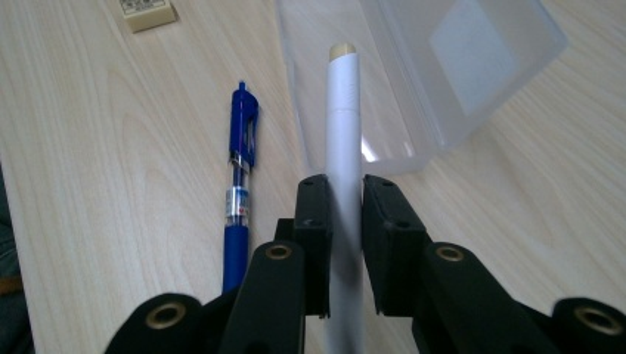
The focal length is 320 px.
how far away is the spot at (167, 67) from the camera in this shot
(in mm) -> 212 mm.
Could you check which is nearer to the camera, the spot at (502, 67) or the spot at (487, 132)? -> The spot at (502, 67).
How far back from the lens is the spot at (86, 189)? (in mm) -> 171 mm.
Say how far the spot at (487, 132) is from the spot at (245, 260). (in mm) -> 166 mm.
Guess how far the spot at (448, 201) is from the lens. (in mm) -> 179 mm.
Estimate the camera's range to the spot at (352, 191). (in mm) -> 92 mm.
